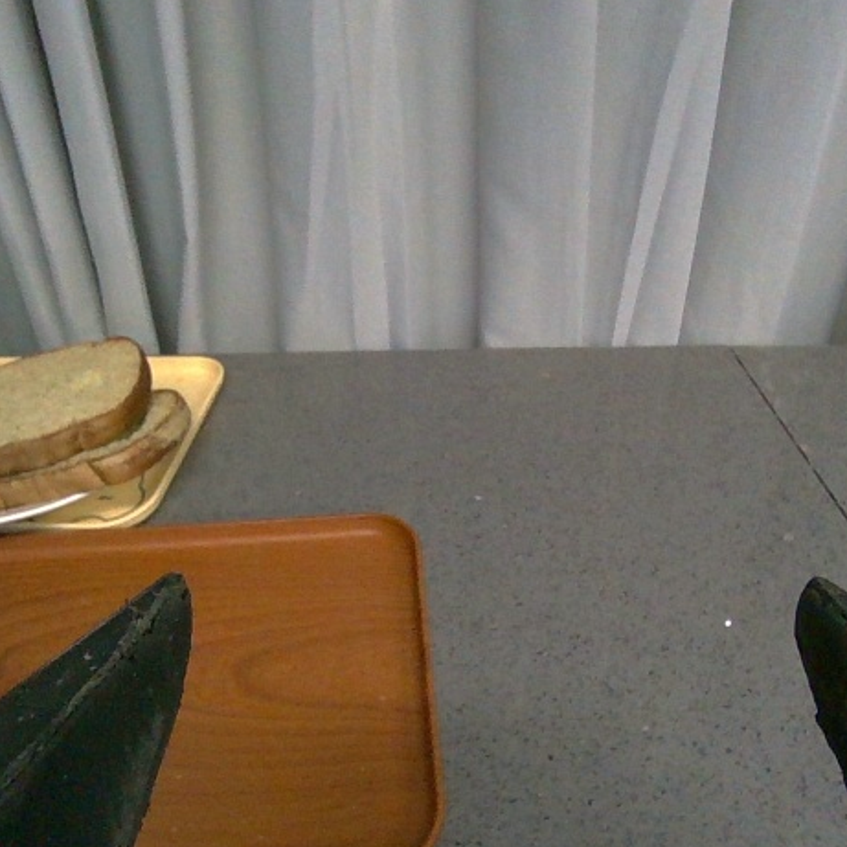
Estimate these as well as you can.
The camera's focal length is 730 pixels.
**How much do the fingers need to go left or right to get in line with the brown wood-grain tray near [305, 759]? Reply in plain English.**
Should be 2.7 in to the left.

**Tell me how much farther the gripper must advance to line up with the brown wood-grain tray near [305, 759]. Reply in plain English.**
5.6 in or so.

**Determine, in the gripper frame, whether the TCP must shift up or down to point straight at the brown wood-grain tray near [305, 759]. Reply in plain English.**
The gripper should go down.

